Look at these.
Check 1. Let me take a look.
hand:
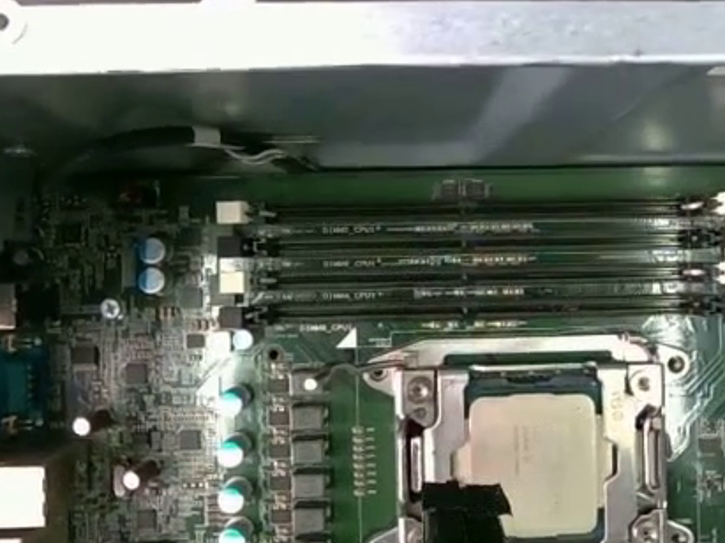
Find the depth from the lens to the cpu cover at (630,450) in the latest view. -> approximately 0.209m
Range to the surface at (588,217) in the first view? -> approximately 0.213m
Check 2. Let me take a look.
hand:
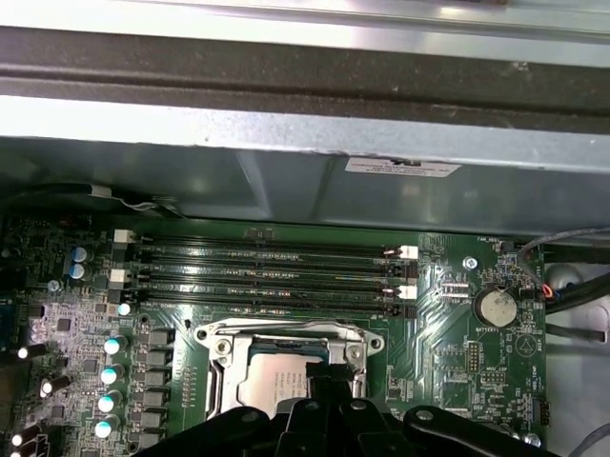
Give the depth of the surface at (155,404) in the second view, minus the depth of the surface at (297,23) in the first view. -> 0.122m
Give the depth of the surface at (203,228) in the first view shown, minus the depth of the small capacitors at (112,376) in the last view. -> 0.030m
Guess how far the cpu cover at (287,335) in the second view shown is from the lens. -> approximately 0.203m
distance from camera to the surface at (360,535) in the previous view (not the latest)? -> approximately 0.221m
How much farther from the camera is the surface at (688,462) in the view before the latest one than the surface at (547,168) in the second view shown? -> 0.151m
